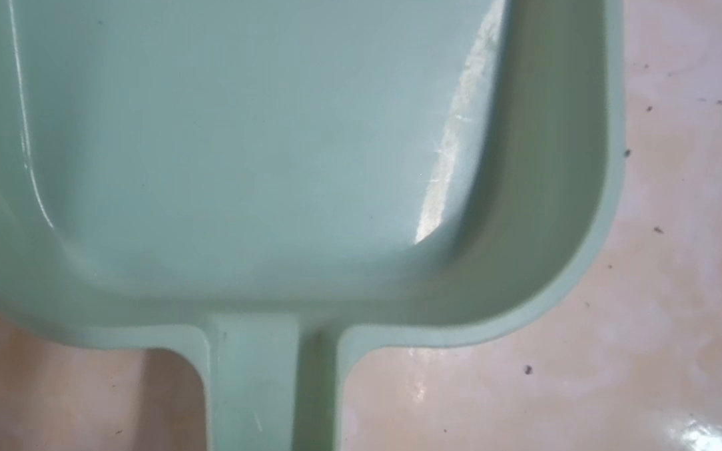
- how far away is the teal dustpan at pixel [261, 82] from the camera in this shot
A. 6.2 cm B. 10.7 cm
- B
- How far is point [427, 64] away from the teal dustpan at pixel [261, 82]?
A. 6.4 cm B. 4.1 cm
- B
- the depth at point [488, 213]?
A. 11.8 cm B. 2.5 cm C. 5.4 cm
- A
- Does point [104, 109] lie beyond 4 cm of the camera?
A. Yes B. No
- A
